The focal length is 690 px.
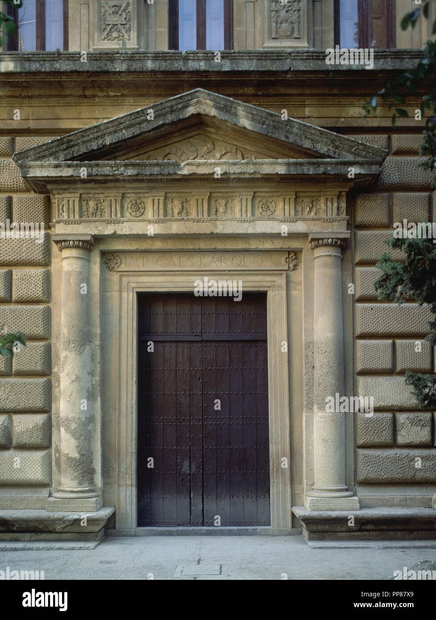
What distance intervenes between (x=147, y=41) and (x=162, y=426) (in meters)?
5.32

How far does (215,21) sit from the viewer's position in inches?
384

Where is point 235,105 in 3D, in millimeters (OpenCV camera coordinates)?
(216, -2574, 8680)

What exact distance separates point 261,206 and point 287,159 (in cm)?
72

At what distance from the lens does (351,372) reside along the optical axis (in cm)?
902

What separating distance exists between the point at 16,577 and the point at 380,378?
4.97 m

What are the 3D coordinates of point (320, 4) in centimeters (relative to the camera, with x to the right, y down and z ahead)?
(143, -426, 962)

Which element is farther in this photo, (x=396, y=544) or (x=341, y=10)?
(x=341, y=10)

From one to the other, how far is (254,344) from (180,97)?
133 inches

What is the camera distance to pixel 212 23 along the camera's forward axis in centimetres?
975

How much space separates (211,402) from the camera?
30.6 feet

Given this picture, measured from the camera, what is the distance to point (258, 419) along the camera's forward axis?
366 inches

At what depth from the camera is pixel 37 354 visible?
898cm

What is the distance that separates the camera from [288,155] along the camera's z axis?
898 centimetres

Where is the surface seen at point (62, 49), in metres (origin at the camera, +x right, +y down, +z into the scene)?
(-2.17, -3.63, 9.62)

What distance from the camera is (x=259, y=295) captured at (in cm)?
944

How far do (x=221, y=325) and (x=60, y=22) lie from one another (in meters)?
4.83

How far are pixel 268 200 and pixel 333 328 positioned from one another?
6.12 feet

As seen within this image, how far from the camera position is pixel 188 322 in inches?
371
